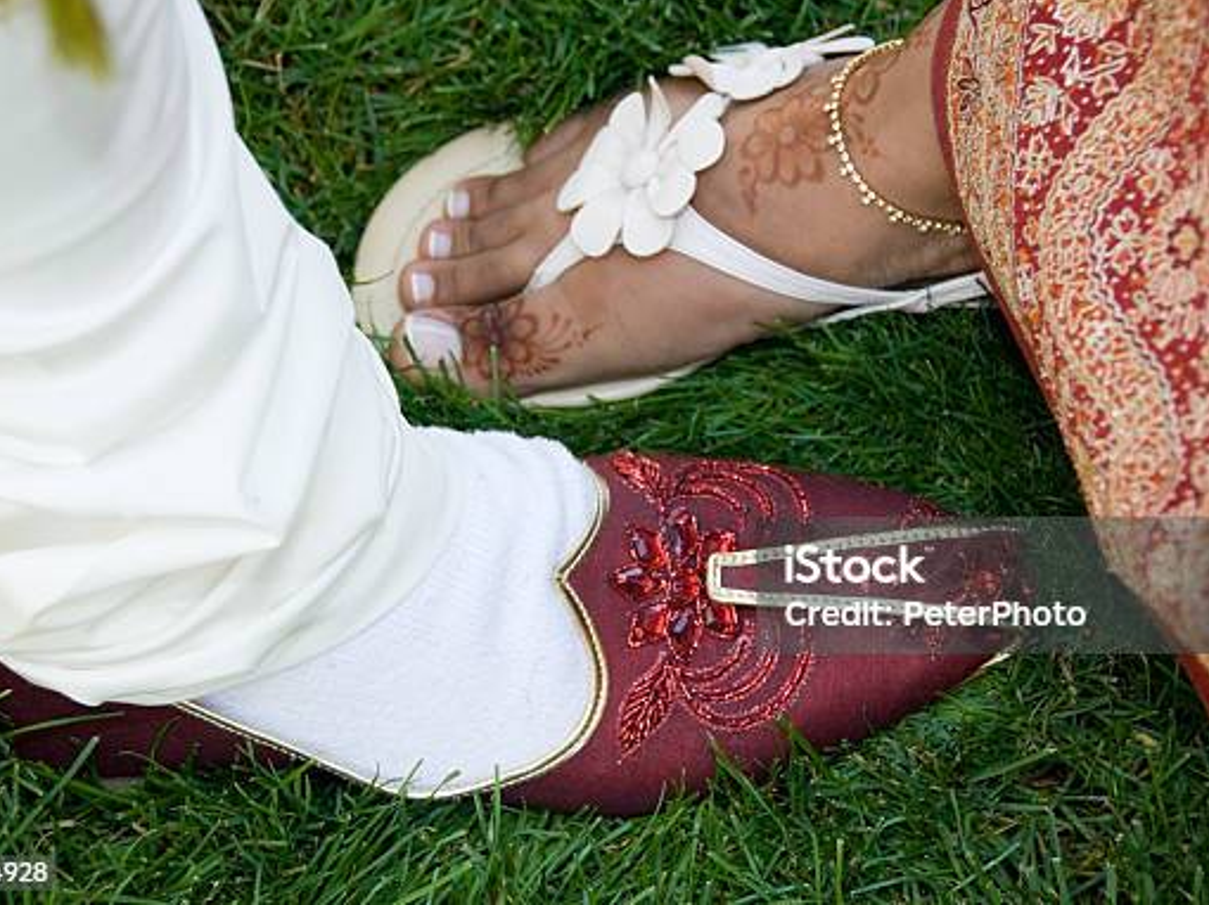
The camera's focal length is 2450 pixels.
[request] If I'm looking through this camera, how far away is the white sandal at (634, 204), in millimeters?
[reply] It's about 746 millimeters away.
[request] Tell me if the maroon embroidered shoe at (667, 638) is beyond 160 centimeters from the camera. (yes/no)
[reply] No
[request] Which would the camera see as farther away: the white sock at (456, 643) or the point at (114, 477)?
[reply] The white sock at (456, 643) is more distant.
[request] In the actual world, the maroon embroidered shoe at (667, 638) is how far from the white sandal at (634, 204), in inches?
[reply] Just about 5.8 inches.
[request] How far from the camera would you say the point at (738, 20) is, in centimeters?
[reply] 80.4 centimeters.
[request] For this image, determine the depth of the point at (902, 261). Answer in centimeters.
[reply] Approximately 72.8 centimeters.
